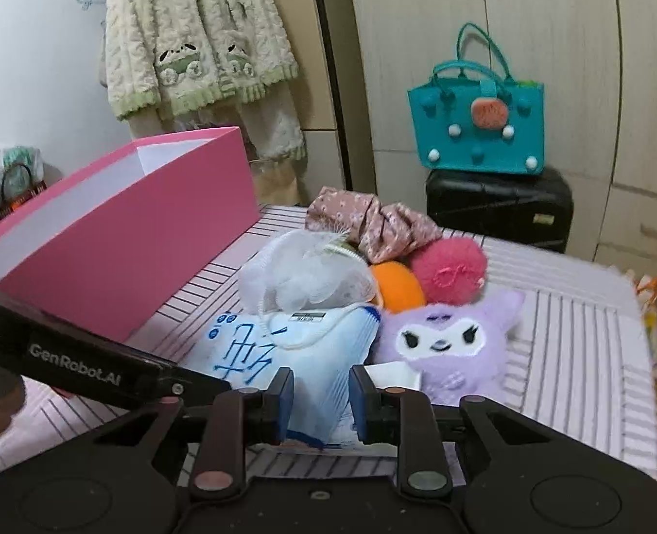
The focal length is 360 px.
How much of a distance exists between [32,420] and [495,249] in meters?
0.41

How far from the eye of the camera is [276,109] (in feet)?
3.65

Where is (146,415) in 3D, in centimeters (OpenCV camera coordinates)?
(-4.9, 3.9, 8.2)

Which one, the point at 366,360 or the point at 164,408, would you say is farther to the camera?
the point at 366,360

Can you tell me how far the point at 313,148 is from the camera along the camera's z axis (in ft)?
4.09

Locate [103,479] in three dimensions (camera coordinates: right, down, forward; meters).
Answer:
(-0.043, 0.040, 0.050)

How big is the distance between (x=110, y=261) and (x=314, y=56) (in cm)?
103.9

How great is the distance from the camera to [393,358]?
0.18 meters

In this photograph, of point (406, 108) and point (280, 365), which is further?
point (406, 108)

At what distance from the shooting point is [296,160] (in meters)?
1.24

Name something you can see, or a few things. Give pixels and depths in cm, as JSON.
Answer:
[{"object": "purple plush", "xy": [442, 342], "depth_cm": 17.4}, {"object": "small white tissue pack", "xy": [394, 376], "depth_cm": 15.7}, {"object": "black suitcase", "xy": [501, 206], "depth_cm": 70.7}, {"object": "teal bag", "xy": [476, 124], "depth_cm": 65.9}]

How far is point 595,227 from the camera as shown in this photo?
80.3cm

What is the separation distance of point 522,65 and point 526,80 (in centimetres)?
3.9

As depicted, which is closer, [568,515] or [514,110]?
[568,515]

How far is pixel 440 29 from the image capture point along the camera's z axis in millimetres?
725

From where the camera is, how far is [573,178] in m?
0.77

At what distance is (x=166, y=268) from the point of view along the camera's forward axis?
29.1cm

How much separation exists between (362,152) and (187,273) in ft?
3.42
